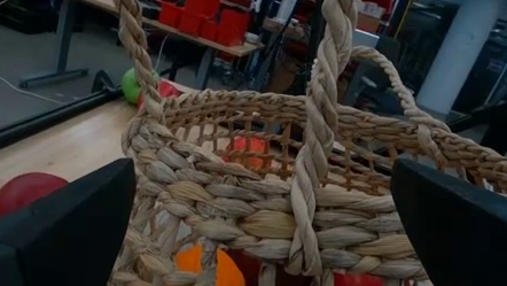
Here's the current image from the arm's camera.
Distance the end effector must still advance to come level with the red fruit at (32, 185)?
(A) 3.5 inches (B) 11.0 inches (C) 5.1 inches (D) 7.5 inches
D
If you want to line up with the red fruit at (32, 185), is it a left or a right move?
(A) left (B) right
A
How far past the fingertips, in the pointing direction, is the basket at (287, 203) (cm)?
2.1 centimetres
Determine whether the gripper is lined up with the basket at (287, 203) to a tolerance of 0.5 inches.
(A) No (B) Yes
A
